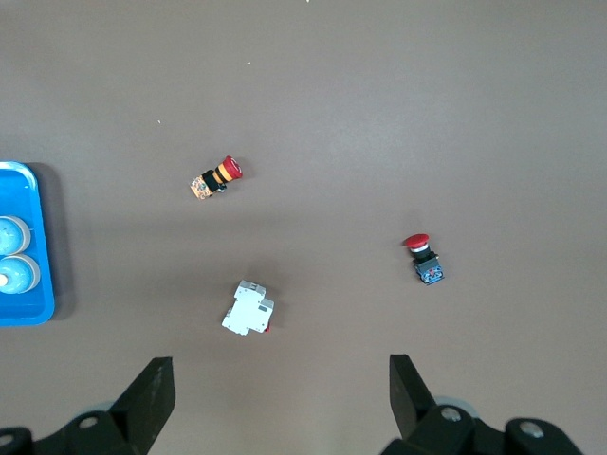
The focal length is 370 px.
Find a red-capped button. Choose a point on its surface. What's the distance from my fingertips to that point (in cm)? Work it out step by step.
Where the fingertips would meet: at (281, 362), depth ≈ 16.4 cm
Red-capped button: at (415, 241), depth ≈ 58.3 cm
Ahead = object depth − fingertip depth = 58.3 − 16.4 = 41.9 cm
Right of the fingertips ≈ 18.6 cm
Down from the fingertips ≈ -4.0 cm
Distance = √(ahead² + right² + down²) = √(41.9² + 18.6² + (-4.0)²) = 46.0 cm
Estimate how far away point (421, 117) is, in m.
0.575
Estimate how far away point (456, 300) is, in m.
0.624
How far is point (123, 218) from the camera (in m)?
0.598
